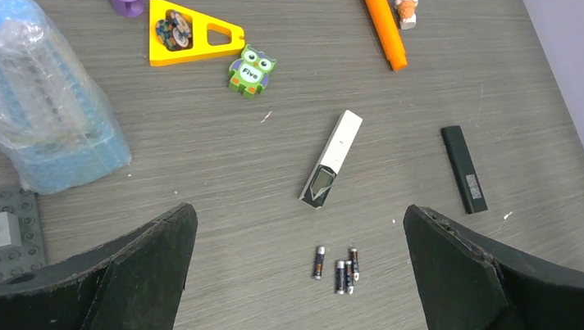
1. How far is pixel (243, 37) away from pixel (8, 78)? Use millimeters.
~315 mm.
2. Checking: how far is pixel (243, 37) from my camera right now? Use millimeters.
~511 mm.
3. Quick one: depth of pixel (534, 232)? Use millimeters.
~598 mm.
4. Depth to pixel (522, 170), please. Use millimeters.
~634 mm.
